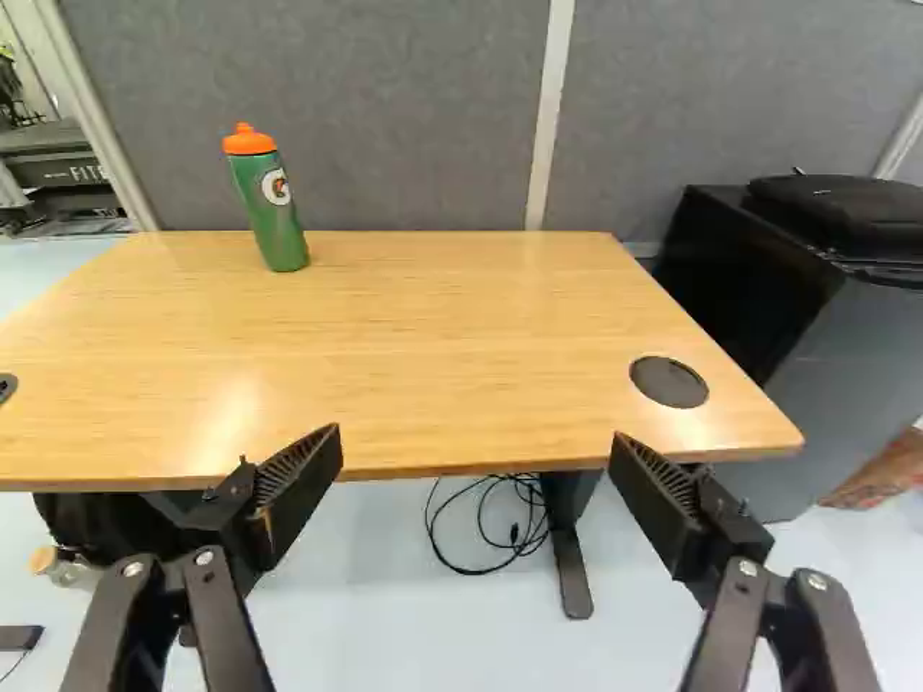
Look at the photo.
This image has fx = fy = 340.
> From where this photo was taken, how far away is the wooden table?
Close to 0.526 m.
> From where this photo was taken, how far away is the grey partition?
Close to 0.669 m.
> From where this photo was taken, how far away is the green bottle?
Close to 0.555 m.
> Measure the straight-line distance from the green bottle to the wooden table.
Close to 0.317 m.
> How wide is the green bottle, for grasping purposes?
Just about 0.070 m.
